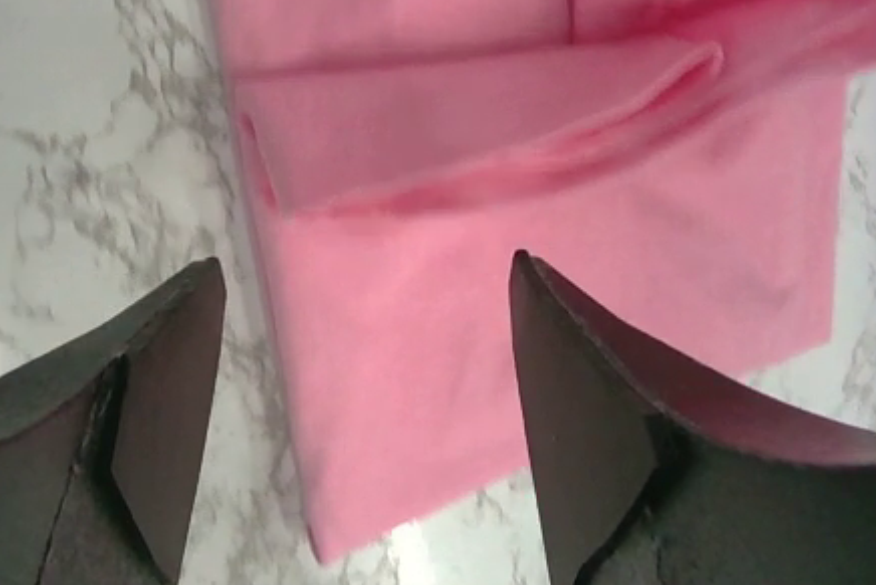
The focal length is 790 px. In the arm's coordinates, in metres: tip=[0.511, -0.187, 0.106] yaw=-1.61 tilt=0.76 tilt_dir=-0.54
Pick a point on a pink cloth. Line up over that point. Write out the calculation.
Pink cloth: at (535, 7)
Where the gripper would land: (237, 180)
Offset right in the image: about 0.093 m
Offset up in the image: about 0.049 m
Image right, in the arm's axes = (cos(yaw), sin(yaw)) = (cos(-1.61), sin(-1.61)) = (-0.039, -0.999)
Image up, in the arm's axes = (-sin(yaw), cos(yaw)) = (0.999, -0.039)
Move = offset right * image right + offset up * image up = 0.093 * (-0.039, -0.999) + 0.049 * (0.999, -0.039) = (0.045, -0.095) m
New position = tip + move = (0.511, -0.187) + (0.045, -0.095) = (0.556, -0.282) m
Length of the move = sqrt(0.045^2 + (-0.095)^2) = 0.105 m
Already lined up (within 0.02 m)? 0.105 >= 0.02, so no
